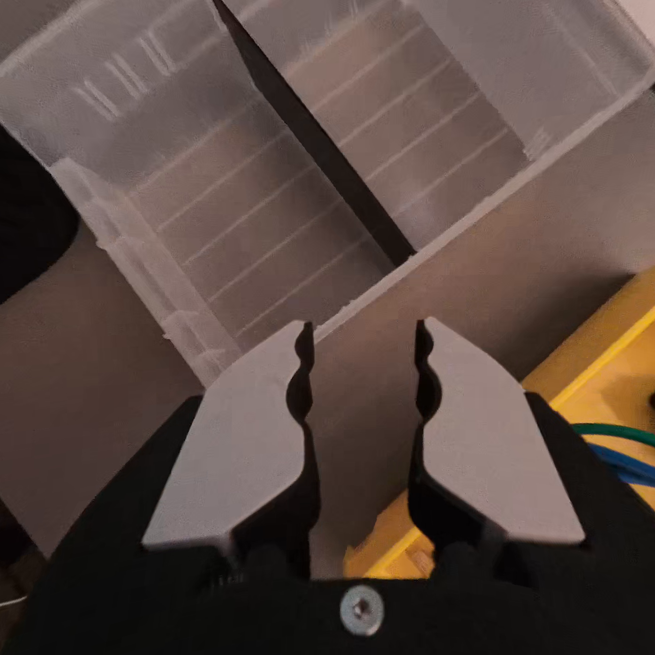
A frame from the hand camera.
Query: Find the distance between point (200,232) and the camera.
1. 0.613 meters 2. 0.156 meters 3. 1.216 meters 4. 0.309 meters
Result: 4
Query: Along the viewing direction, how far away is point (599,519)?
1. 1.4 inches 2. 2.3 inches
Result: 2
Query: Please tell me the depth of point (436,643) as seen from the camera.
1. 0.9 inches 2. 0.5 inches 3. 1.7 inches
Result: 3
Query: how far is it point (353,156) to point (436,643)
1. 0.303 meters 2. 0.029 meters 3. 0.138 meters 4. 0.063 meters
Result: 1
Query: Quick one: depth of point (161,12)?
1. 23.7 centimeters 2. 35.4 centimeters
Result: 1
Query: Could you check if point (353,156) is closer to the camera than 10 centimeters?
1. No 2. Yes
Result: 1
